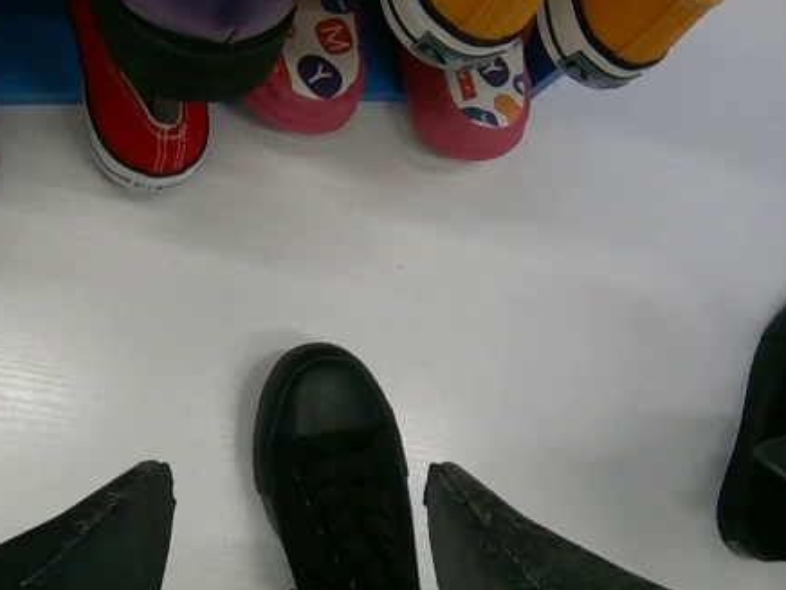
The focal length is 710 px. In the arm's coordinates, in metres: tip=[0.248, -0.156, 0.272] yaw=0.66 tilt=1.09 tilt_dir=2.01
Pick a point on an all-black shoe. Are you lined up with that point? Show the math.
All-black shoe: at (327, 448)
Going straight down, the gripper lands at: (137, 497)
Gap right in the image ≈ 0.093 m
Gap up in the image ≈ 0.025 m
Image right, in the arm's axes = (cos(yaw), sin(yaw)) = (cos(0.66), sin(0.66)) = (0.790, 0.613)
Image up, in the arm's axes = (-sin(yaw), cos(yaw)) = (-0.613, 0.790)
Move = gap right · image right + gap up · image up = 0.093 · (0.790, 0.613) + 0.025 · (-0.613, 0.790) = (0.058, 0.077) m
Target = tip + move = (0.248, -0.156) + (0.058, 0.077) = (0.306, -0.079) m
Distance to move = √(0.058² + 0.077²) = 0.096 m
Lined up (within 0.02 m)? 0.096 ≥ 0.02, so no
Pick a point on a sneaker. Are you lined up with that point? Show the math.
Sneaker: at (146, 138)
Going straight down, the gripper lands at: (137, 497)
Gap right in the image ≈ -0.011 m
Gap up in the image ≈ 0.170 m
Image right, in the arm's axes = (cos(yaw), sin(yaw)) = (cos(0.66), sin(0.66)) = (0.790, 0.613)
Image up, in the arm's axes = (-sin(yaw), cos(yaw)) = (-0.613, 0.790)
Move = gap right · image right + gap up · image up = -0.011 · (0.790, 0.613) + 0.170 · (-0.613, 0.790) = (-0.113, 0.128) m
Target = tip + move = (0.248, -0.156) + (-0.113, 0.128) = (0.135, -0.028) m
Distance to move = √((-0.113)² + 0.128²) = 0.171 m
Lined up (within 0.02 m)? 0.171 ≥ 0.02, so no
